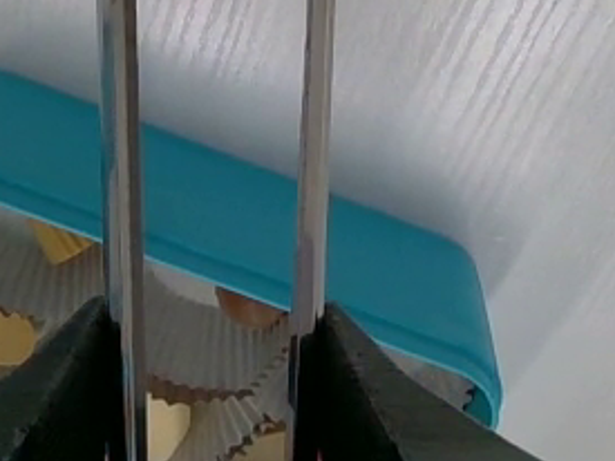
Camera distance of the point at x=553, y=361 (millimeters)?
305 millimeters
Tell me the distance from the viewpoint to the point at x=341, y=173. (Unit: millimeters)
268 millimeters
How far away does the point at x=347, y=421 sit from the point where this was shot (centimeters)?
10.0 centimeters
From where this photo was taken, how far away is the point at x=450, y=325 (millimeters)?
244 millimeters
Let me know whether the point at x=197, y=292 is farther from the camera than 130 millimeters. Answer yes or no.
yes
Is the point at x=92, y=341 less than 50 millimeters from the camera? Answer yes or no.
no
